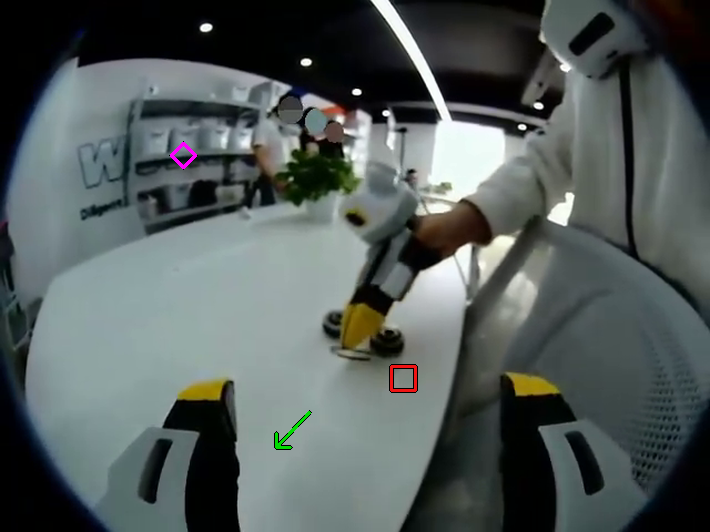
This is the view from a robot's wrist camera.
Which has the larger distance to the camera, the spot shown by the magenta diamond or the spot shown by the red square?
That's the spot shown by the magenta diamond.
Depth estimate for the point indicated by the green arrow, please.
14.3 centimetres from the camera.
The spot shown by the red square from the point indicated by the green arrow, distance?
About 14.4 centimetres.
